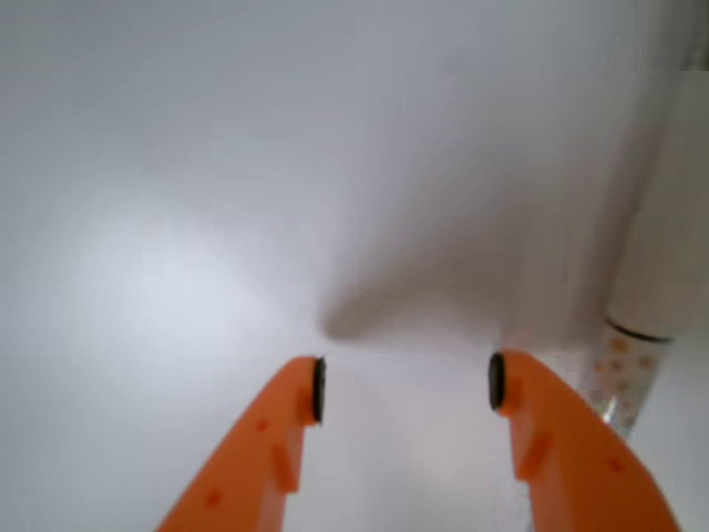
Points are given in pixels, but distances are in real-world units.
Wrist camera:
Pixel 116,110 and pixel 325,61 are 7.7 centimeters apart.
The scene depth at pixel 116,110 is 13.5 centimeters.
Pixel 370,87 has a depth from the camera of 12.3 centimeters.
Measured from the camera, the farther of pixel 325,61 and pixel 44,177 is pixel 44,177.
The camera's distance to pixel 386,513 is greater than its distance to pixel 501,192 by 4.0 centimeters.
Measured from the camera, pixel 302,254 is 14.0 centimeters away.
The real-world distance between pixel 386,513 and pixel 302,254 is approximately 12.1 centimeters.
